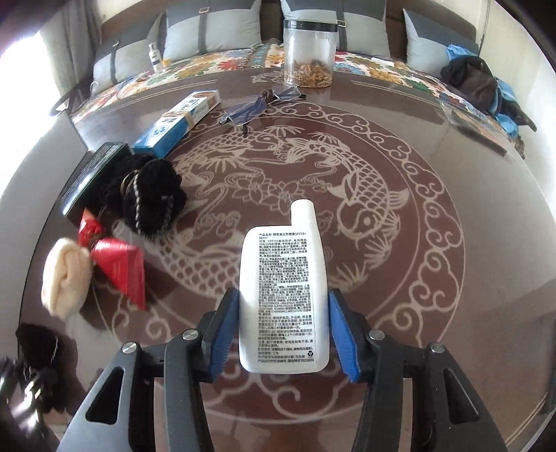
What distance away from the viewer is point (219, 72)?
1.130ft

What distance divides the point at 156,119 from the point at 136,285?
0.274 m

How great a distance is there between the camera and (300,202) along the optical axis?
14.4 centimetres

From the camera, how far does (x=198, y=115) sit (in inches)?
8.87

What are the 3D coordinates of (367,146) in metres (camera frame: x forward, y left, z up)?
(0.202, -0.092, 0.099)

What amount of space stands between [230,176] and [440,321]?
208 mm

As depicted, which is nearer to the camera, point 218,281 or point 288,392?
point 288,392

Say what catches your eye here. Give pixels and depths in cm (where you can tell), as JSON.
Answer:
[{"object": "flat white sunscreen bottle", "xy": [283, 295], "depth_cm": 11.1}, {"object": "blue-white carton", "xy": [180, 122], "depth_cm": 19.9}, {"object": "clear jar", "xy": [309, 52]}]

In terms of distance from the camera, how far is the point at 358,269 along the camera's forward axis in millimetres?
138

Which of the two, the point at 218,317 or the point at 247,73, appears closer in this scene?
the point at 218,317

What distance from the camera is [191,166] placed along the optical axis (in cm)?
18.9

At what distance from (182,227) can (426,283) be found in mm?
192

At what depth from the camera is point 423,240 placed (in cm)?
14.7

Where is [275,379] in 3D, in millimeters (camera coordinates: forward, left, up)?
(106, 4, -82)

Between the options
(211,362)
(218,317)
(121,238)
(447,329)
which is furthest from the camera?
(121,238)

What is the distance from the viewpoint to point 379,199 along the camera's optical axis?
16.6cm

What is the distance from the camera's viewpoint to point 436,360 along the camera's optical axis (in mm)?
53

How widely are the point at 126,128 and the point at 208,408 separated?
0.393m
